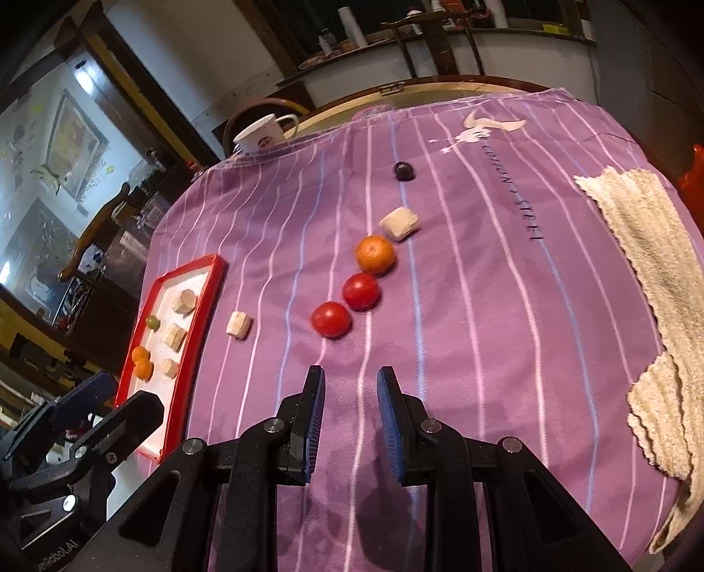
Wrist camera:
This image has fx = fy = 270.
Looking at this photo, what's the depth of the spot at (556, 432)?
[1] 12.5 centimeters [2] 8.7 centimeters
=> [1]
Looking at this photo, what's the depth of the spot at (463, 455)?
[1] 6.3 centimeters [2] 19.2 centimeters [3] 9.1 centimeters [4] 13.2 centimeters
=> [1]
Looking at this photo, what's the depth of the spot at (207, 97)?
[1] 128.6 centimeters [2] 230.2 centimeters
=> [1]
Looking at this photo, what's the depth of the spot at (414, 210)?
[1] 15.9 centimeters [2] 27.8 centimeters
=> [2]
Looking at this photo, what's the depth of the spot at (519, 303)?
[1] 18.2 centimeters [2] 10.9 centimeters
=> [1]
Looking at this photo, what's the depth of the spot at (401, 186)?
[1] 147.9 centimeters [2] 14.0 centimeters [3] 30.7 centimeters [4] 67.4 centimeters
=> [3]
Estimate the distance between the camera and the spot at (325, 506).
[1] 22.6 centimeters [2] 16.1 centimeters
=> [2]
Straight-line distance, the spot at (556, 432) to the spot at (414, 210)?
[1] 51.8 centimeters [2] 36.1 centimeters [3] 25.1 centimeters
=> [3]
